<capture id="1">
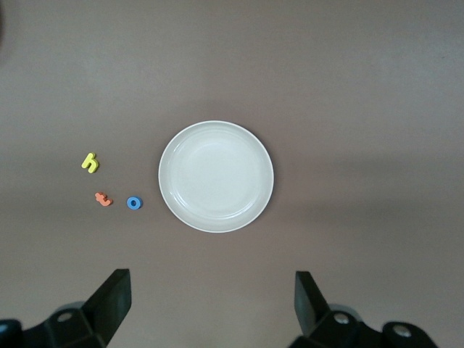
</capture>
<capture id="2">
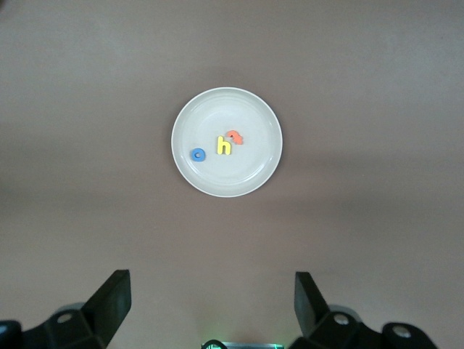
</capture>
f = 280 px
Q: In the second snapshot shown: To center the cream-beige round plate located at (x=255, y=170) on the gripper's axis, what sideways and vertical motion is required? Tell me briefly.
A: Approximately 54 mm right and 26 mm up.
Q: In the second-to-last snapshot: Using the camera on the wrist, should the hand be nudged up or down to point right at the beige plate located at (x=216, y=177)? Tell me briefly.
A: Up from the camera's view.
